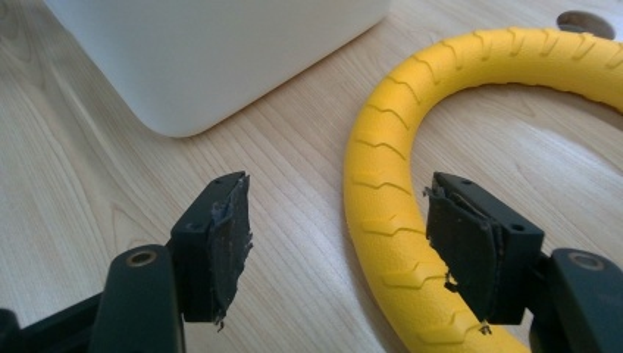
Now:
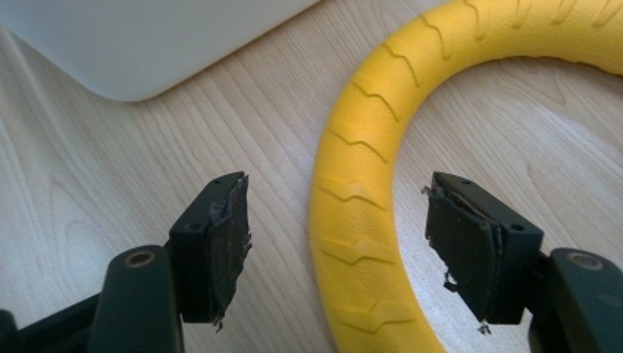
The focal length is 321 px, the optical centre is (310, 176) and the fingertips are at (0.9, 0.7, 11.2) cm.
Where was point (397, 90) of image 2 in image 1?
[404, 106]
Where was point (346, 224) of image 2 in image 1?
[381, 206]
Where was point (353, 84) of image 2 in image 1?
[368, 105]
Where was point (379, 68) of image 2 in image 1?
[387, 92]
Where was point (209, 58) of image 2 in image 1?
[245, 99]
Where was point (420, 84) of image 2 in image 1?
[421, 102]
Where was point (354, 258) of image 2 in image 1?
[392, 230]
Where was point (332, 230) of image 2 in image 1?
[370, 212]
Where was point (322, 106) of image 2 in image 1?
[341, 132]
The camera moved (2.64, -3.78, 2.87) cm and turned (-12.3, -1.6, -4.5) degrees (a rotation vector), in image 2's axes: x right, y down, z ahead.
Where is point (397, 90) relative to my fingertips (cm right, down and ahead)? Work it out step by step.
In image 1: (404, 106)
Lens distortion: small
Corrected for the turn = (404, 106) rotated by (12.3, 1.6, 4.5) degrees = (430, 37)
Disparity in y = 37 − 90 = -53 px
Pixels from centre = 37 − 176 = -139 px
Depth = (focal length × move down − pixels from centre × move ahead) / disparity = (321 × (-3.78) − (-139) × 2.87) / (-53) = (-1213.38 − (-398.93)) / (-53) = -814.45 / (-53) = 15.4 cm
Right of the camera = (x − centre x) × depth / focal length = (397 − 310) × 15.4 / 321 = 4.2 cm
Down from the camera = (y − centre y) × depth / focal length = (90 − 176) × 15.4 / 321 = -4.1 cm
Offset = (right, down, depth) − fingertips = (4.2, -4.1, 15.4) − (0.9, 0.7, 11.2) = (3.3, -4.8, 4.2) cm
Between the fingers? no
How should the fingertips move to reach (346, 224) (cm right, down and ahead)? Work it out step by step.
In image 1: (381, 206)
Lens distortion: small
Corrected for the turn = (381, 206) rotated by (12.3, 1.6, 4.5) degrees = (391, 143)
Disparity in y = 143 − 224 = -81 px
Pixels from centre = 143 − 176 = -33 px
Depth = (focal length × move down − pixels from centre × move ahead) / disparity = (321 × (-3.78) − (-33) × 2.87) / (-81) = (-1213.38 − (-94.71)) / (-81) = -1118.67 / (-81) = 13.8 cm
Right of the camera = (x − centre x) × depth / focal length = (346 − 310) × 13.8 / 321 = 1.5 cm
Down from the camera = (y − centre y) × depth / focal length = (224 − 176) × 13.8 / 321 = 2.1 cm
Offset = (right, down, depth) − fingertips = (1.5, 2.1, 13.8) − (0.9, 0.7, 11.2) = (0.6, 1.4, 2.6) cm
Between the fingers? no
